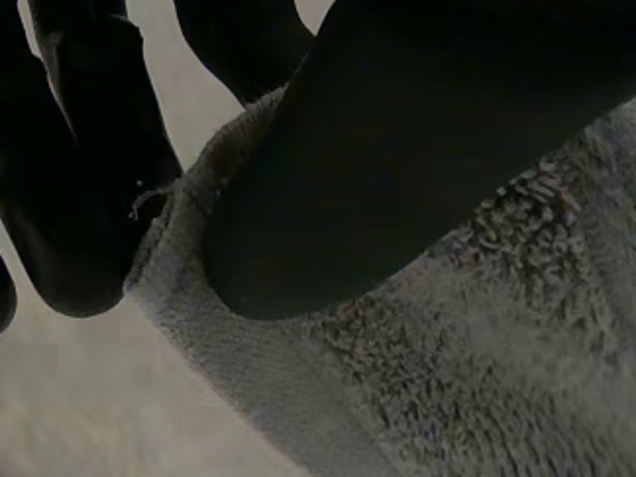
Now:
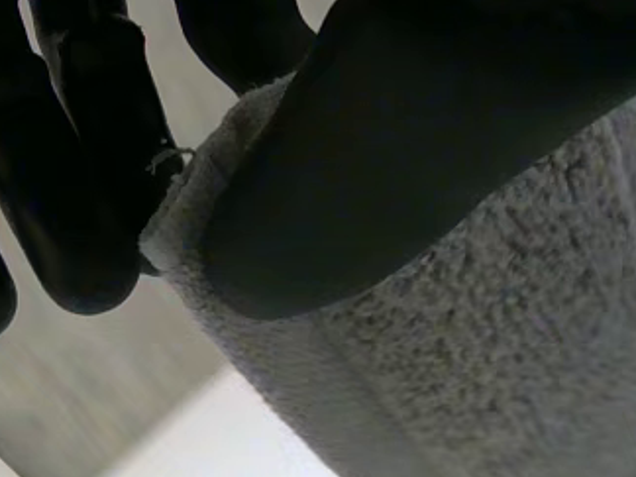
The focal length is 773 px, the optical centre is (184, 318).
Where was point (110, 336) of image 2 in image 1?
[213, 474]
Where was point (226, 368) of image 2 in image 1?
out of view
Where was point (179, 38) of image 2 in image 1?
hidden
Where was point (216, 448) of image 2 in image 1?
out of view
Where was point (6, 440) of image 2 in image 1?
out of view
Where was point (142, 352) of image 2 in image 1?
out of view
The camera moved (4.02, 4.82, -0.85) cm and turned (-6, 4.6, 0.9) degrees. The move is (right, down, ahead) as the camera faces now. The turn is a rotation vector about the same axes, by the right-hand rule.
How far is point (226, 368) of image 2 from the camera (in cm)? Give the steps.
In image 1: out of view, so can't triangulate
Depth ~ 72.9 cm
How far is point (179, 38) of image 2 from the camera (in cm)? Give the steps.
In image 1: hidden, so can't triangulate
Depth ~ 66.6 cm
